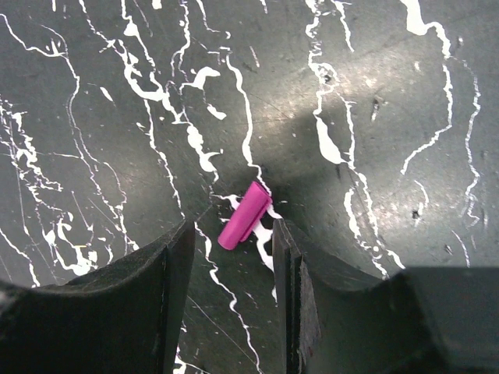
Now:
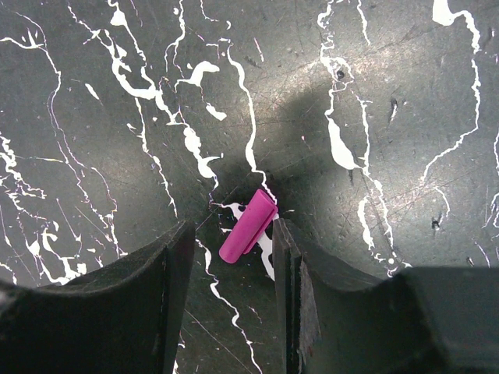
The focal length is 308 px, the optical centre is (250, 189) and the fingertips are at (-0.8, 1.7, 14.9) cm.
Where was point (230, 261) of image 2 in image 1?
[228, 248]
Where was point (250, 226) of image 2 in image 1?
[246, 216]
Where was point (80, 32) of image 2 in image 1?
[97, 42]
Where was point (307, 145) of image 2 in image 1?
[298, 141]
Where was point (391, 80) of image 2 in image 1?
[372, 83]
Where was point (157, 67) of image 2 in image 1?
[165, 72]
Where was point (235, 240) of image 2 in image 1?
[233, 229]
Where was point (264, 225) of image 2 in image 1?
[259, 214]
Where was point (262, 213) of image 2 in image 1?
[257, 204]
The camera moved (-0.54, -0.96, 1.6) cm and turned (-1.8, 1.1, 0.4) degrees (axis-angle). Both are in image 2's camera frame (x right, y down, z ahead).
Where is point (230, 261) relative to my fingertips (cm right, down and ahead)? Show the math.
Same point in image 1: (228, 248)
Lens distortion: small
With the camera's turn undone = (228, 248) rotated by (1.8, -1.1, -0.4) degrees = (223, 238)
Parallax in y = 238 − 261 = -23 px
Pixels from centre = 238 − 189 = 49 px
Depth = (focal length × move down − pixels from centre × move ahead) / parallax = (308 × (-0.96) − 49 × 1.6) / (-23) = (-295.68 − 78.4) / (-23) = -374.08 / (-23) = 16.3 cm
Right of the camera = (x − centre x) × depth / focal length = (230 − 250) × 16.3 / 308 = -1.1 cm
Down from the camera = (y − centre y) × depth / focal length = (261 − 189) × 16.3 / 308 = 3.8 cm
Offset = (right, down, depth) − fingertips = (-1.1, 3.8, 16.3) − (-0.8, 1.7, 14.9) = (-0.3, 2.1, 1.4) cm
Would the fingertips close on that exact spot? no
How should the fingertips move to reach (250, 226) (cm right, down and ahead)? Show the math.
Same point in image 1: (246, 216)
Lens distortion: small
With the camera's turn undone = (246, 216) rotated by (1.8, -1.1, -0.4) degrees = (240, 206)
Parallax in y = 206 − 226 = -20 px
Pixels from centre = 206 − 189 = 17 px
Depth = (focal length × move down − pixels from centre × move ahead) / parallax = (308 × (-0.96) − 17 × 1.6) / (-20) = (-295.68 − 27.2) / (-20) = -322.88 / (-20) = 16.1 cm
Right of the camera = (x − centre x) × depth / focal length = (250 − 250) × 16.1 / 308 = 0.0 cm
Down from the camera = (y − centre y) × depth / focal length = (226 − 189) × 16.1 / 308 = 1.9 cm
Offset = (right, down, depth) − fingertips = (0.0, 1.9, 16.1) − (-0.8, 1.7, 14.9) = (0.8, 0.2, 1.2) cm
Would the fingertips close on that exact spot? maybe
